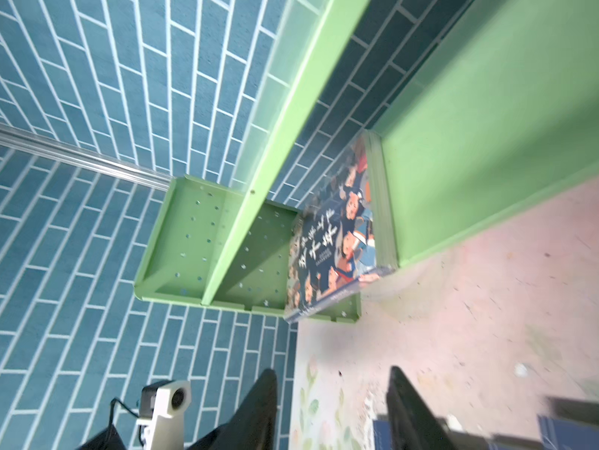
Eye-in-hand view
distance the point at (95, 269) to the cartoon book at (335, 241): 63.5 cm
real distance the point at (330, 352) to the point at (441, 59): 50.9 cm
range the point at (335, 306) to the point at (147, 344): 47.6 cm
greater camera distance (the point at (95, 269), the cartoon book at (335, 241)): the point at (95, 269)
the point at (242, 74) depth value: 48.2 cm
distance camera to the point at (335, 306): 46.0 cm
